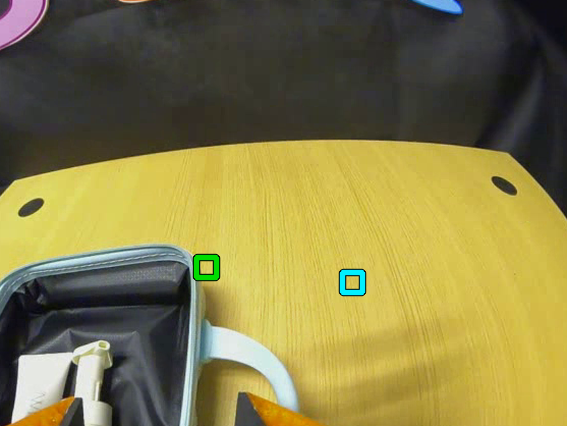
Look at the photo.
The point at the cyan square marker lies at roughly 34 centimetres from the camera.
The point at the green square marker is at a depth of 35 centimetres.
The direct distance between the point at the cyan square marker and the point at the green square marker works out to 16 centimetres.
